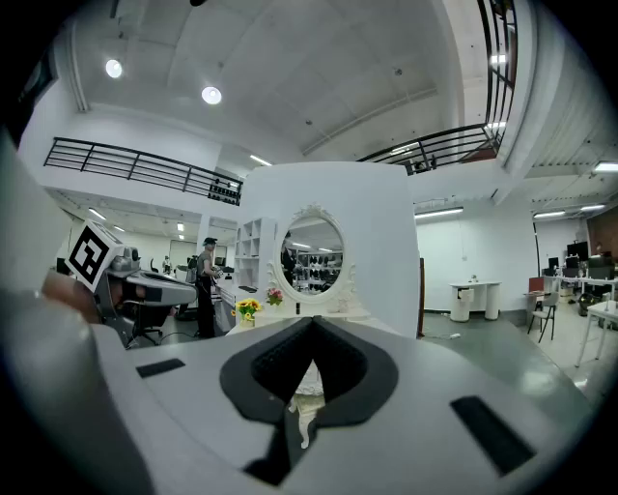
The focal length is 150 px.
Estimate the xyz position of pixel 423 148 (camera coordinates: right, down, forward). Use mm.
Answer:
(2254, -1979, 2205)

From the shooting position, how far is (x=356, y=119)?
376.5 centimetres

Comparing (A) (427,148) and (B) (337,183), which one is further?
(A) (427,148)

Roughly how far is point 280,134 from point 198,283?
215.27 inches

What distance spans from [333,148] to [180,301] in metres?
6.276

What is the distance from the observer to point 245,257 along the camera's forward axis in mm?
2417

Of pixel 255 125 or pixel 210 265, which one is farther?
pixel 255 125

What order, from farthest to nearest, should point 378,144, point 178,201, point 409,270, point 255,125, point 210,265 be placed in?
point 378,144 → point 255,125 → point 178,201 → point 210,265 → point 409,270

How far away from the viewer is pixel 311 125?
4126mm

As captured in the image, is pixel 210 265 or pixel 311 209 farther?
pixel 210 265

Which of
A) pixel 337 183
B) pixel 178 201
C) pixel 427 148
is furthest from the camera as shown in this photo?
pixel 178 201

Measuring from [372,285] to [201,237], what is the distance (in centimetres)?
383.1

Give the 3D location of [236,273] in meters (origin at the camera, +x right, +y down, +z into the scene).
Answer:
(-1.452, 0.517, 2.589)

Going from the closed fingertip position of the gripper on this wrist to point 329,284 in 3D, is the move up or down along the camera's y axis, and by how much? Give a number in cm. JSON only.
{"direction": "down", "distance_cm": 22.8}

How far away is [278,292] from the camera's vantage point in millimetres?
892

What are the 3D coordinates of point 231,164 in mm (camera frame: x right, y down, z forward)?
(-2662, -2678, 4101)

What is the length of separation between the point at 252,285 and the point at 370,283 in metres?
1.925

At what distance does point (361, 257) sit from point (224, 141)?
16.858ft

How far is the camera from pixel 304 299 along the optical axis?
3.113 feet

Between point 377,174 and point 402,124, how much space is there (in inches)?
185.46

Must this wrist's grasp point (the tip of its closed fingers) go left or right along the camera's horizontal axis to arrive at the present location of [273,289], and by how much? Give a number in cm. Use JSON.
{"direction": "left", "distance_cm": 23.8}

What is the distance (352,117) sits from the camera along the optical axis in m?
3.774

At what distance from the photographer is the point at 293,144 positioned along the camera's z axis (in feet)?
16.568

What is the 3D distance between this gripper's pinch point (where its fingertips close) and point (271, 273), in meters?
0.896

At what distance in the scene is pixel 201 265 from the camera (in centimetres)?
171.0

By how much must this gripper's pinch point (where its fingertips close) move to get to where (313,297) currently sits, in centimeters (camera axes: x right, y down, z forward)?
(1.6, 29.4, 85.2)

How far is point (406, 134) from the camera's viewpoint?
388.6cm
